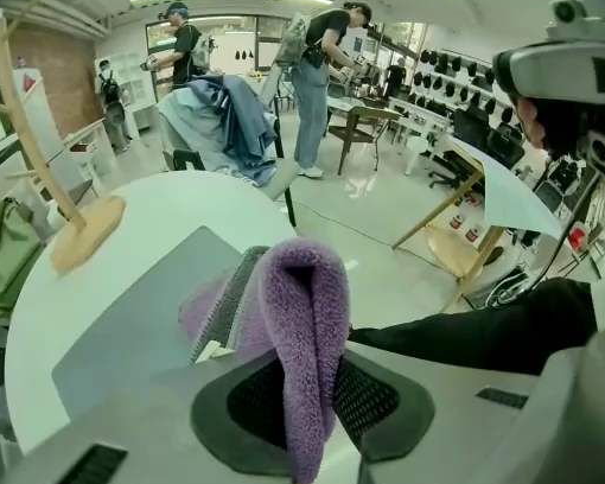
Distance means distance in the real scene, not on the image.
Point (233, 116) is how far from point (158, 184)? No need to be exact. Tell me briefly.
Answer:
About 54 centimeters apart.
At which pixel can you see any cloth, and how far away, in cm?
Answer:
(307, 309), 8 centimeters
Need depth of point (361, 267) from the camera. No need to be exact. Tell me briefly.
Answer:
99 centimeters, roughly.
